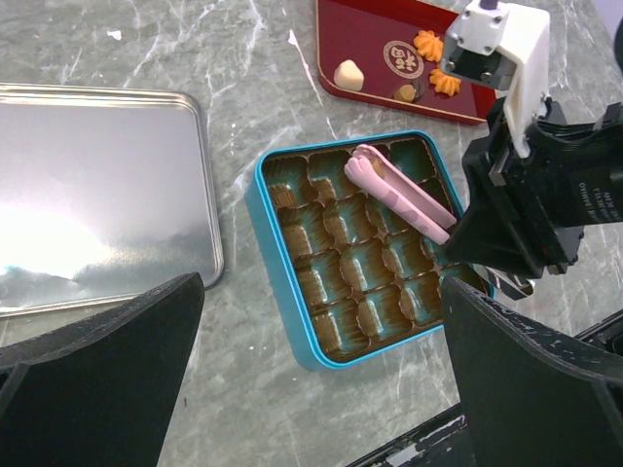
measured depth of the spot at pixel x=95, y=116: 0.373 meters
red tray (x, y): x=339, y=29
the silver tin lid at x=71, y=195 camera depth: 0.346 meters
